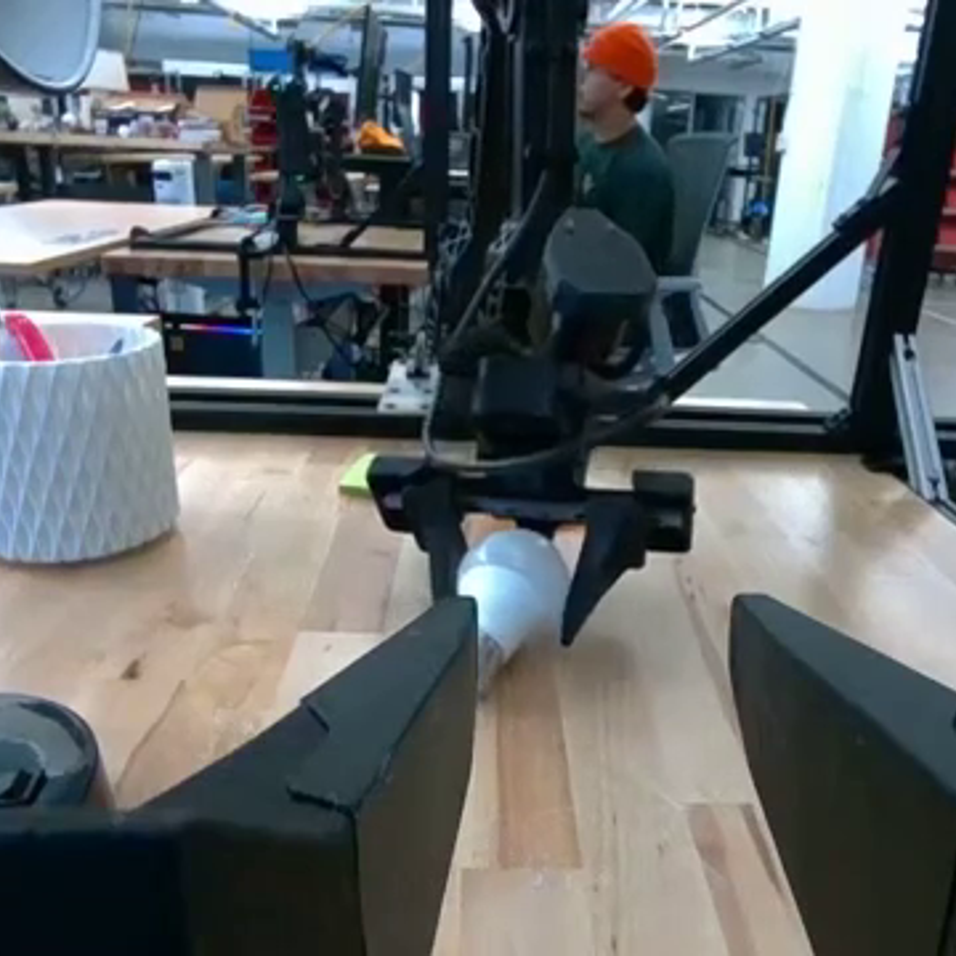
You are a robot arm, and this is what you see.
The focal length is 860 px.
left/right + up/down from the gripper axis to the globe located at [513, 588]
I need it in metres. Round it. To center the globe located at [513, 588] on the tool axis, the gripper moves 0.02 metres to the left and 0.14 metres down.
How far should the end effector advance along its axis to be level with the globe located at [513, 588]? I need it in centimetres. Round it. The approach-axis offset between the TCP and the globe located at [513, 588] is 28 centimetres.
